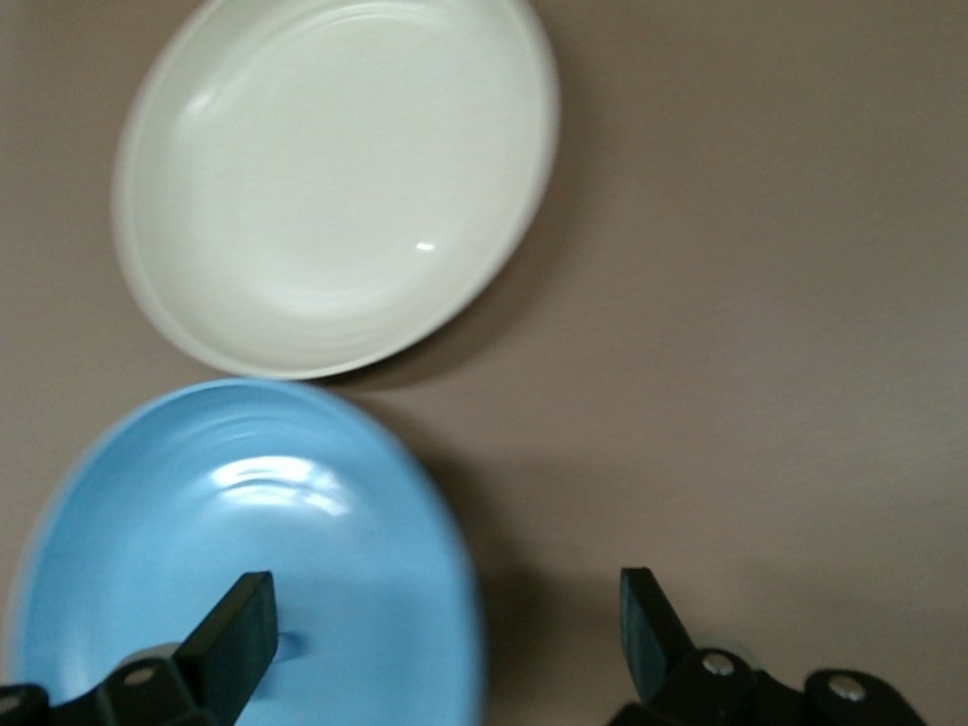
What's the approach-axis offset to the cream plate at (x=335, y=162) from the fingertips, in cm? 12.8
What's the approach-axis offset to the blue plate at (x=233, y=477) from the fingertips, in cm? 8.9
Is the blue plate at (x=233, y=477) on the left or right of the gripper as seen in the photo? left
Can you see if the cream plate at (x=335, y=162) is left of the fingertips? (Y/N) Y
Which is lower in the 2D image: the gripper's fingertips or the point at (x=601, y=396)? the gripper's fingertips
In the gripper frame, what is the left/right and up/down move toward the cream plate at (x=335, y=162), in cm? 5.9 left and 14.1 up
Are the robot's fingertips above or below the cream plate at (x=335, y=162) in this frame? below
